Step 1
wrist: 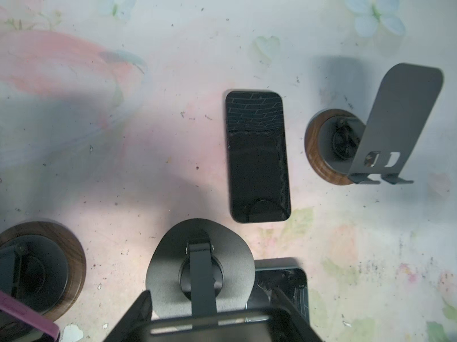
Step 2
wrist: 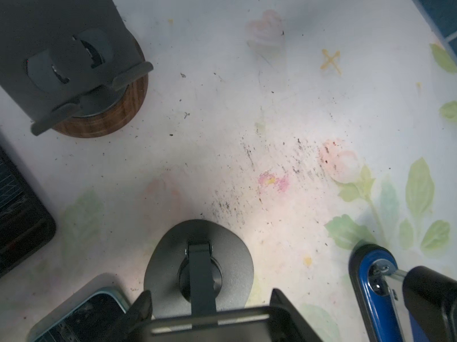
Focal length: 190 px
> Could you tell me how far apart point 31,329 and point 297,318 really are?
~18.2 cm
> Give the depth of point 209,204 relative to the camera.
~15.6 cm
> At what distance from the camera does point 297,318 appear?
~6.9 cm
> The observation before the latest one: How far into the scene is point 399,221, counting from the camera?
~27.2 cm
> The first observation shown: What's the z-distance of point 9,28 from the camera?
~20.5 cm
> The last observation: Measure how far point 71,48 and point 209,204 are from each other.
~12.3 cm
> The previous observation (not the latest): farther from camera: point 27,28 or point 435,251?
point 435,251
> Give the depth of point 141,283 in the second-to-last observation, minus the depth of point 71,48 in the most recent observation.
8.8 cm
